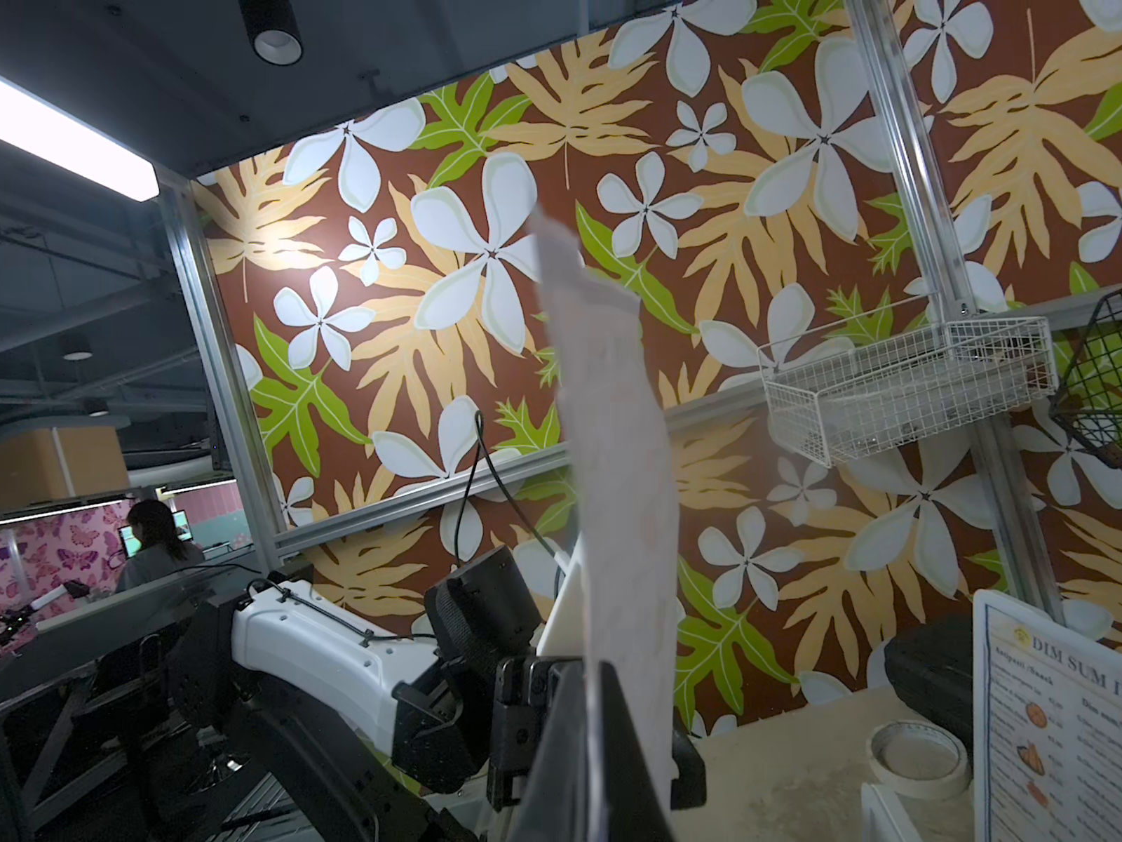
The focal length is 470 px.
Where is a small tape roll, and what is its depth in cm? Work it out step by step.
Location: (931, 773)
Endpoints: (918, 722), (918, 798)
Size in pixels = 798 − 722 = 76 px
Physical size ≈ 8.4 cm
Depth = focal length × physical size / size in pixels = 470 × 8.4 / 76 = 51.9 cm
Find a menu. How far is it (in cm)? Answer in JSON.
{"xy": [1113, 749], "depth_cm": 28.8}
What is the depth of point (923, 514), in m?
0.69
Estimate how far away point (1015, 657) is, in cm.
35.6
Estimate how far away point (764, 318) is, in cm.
68.5
